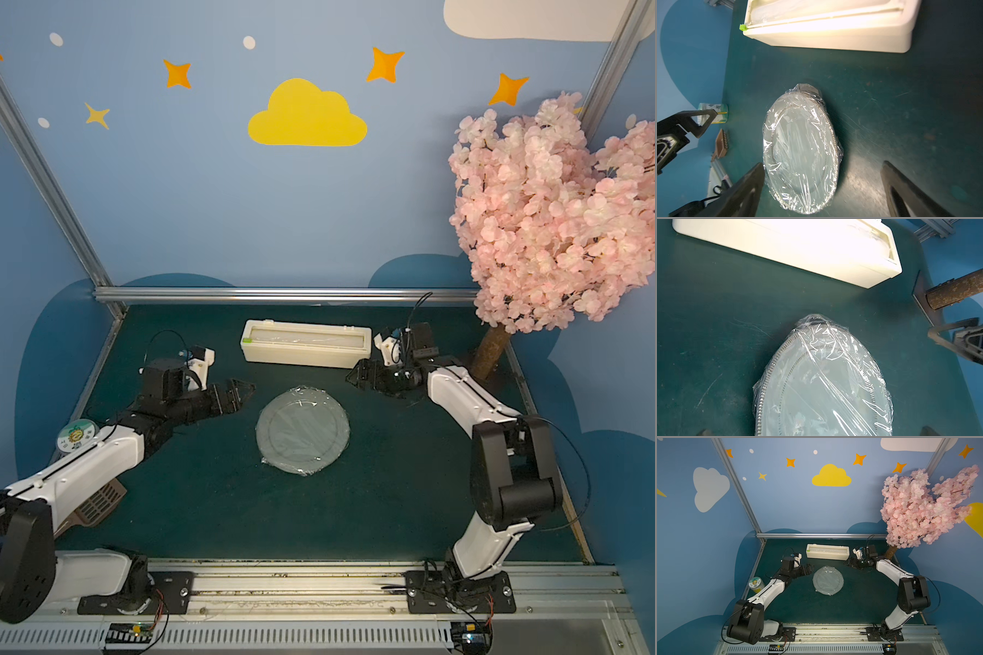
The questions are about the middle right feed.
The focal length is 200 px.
does the gripper need to shift left to line up with the plastic wrap seen at (825,389) Answer: no
Approach-axis distance from fingertips to the plastic wrap seen at (825,389), please. Answer: 5.3 inches
